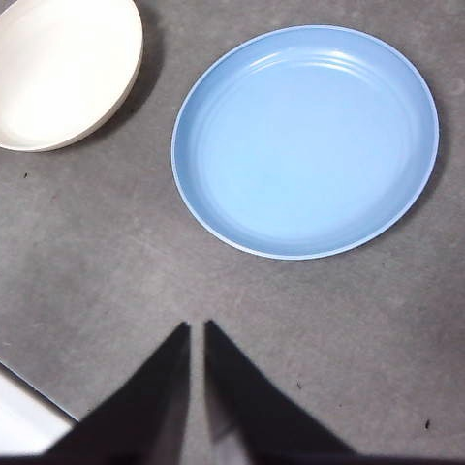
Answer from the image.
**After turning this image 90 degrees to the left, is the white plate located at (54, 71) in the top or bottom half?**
bottom

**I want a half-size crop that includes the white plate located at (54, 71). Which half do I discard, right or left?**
right

